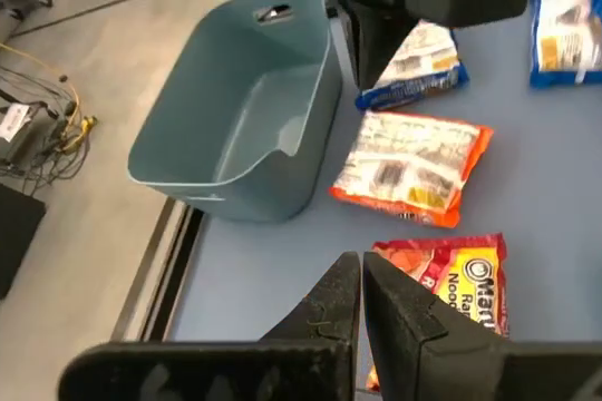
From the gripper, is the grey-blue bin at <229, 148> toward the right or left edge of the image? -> Left
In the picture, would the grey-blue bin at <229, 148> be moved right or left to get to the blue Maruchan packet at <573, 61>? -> Right
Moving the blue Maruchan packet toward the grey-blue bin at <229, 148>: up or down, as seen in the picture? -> Down
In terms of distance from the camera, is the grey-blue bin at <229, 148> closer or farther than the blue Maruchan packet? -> Farther
